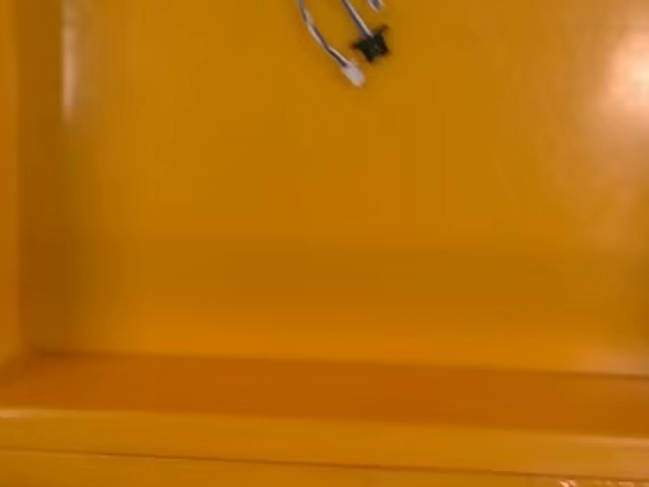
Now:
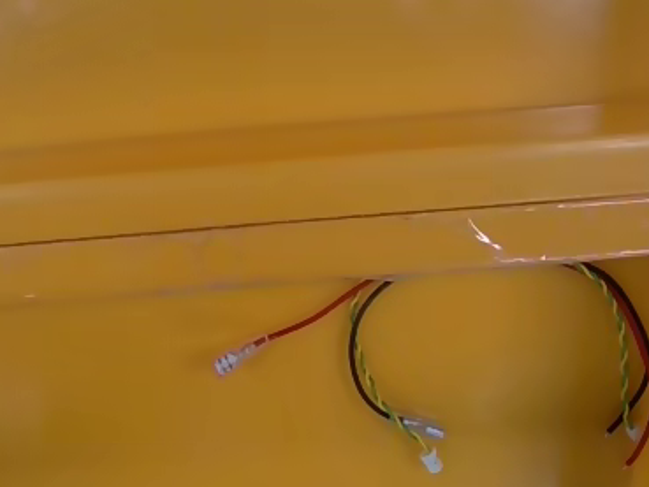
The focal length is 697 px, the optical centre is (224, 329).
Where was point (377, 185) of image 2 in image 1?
[513, 454]
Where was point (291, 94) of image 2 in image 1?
[430, 343]
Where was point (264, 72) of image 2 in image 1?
[411, 325]
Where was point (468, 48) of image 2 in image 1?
[573, 325]
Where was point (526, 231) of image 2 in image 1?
out of view
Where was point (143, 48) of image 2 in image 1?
[319, 297]
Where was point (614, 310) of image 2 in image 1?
out of view
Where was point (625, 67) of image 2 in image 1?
out of view
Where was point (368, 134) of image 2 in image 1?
[491, 386]
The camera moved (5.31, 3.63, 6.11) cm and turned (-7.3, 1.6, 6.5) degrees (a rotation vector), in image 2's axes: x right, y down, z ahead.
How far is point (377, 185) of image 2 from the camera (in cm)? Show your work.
Match in image 1: (513, 454)
Lens distortion: small
Corrected for the turn = (513, 454) rotated by (7.3, -1.6, -6.5) degrees = (494, 332)
Parallax in y = 332 − 185 = 147 px
Pixels from centre = 332 − 329 = 3 px
Depth = (focal length × move down − pixels from centre × move ahead) / parallax = (697 × 3.63 − 3 × 6.11) / 147 = (2530.11 − 18.33) / 147 = 2511.78 / 147 = 17.1 cm
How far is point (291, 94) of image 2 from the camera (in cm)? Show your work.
Match in image 1: (430, 343)
Lens distortion: small
Corrected for the turn = (430, 343) rotated by (7.3, -1.6, -6.5) degrees = (406, 232)
Parallax in y = 232 − 94 = 138 px
Pixels from centre = 232 − 329 = -97 px
Depth = (focal length × move down − pixels from centre × move ahead) / parallax = (697 × 3.63 − (-97) × 6.11) / 138 = (2530.11 − (-592.67)) / 138 = 3122.78 / 138 = 22.6 cm
